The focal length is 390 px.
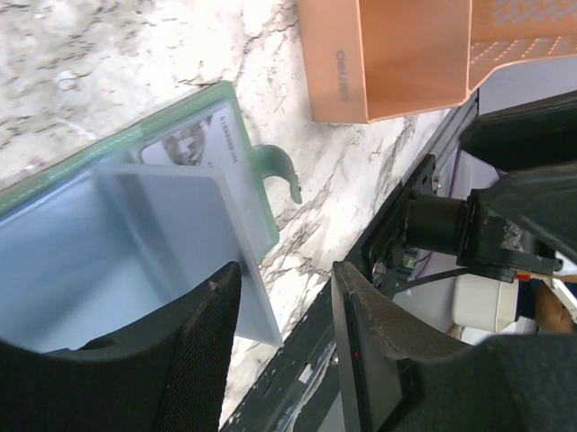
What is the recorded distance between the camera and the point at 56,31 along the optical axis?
0.463 ft

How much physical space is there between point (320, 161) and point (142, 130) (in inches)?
5.87

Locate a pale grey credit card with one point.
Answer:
(230,163)

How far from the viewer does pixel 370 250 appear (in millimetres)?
377

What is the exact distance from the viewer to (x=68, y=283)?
157 mm

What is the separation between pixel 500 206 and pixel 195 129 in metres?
0.14

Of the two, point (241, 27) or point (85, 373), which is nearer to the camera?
point (85, 373)

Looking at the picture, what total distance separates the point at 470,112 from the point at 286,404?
1.709 feet

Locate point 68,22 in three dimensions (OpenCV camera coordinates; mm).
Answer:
(-79, -70, 144)

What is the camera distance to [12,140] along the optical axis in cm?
13.6

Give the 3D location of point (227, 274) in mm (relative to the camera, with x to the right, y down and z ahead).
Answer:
(-19, 19, 127)

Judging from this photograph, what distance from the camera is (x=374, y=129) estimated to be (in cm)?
36.0

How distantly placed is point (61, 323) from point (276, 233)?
138mm

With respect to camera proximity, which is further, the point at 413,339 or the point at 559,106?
the point at 559,106

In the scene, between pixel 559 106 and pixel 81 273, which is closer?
pixel 559 106

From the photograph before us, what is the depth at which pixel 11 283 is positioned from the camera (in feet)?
0.46

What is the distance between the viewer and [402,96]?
281mm

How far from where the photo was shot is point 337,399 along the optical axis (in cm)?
38.1
